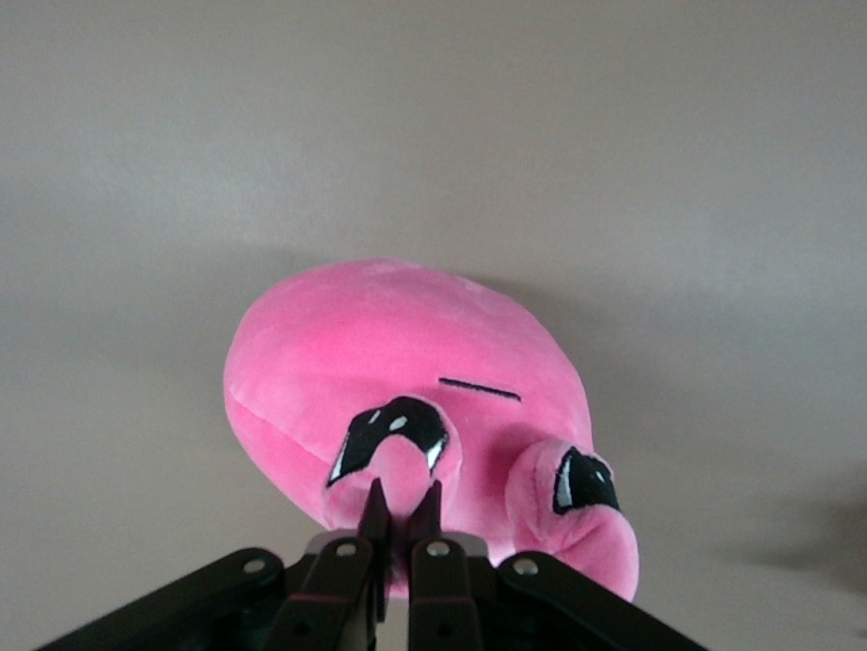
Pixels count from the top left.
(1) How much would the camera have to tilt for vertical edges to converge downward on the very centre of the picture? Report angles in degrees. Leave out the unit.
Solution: 9
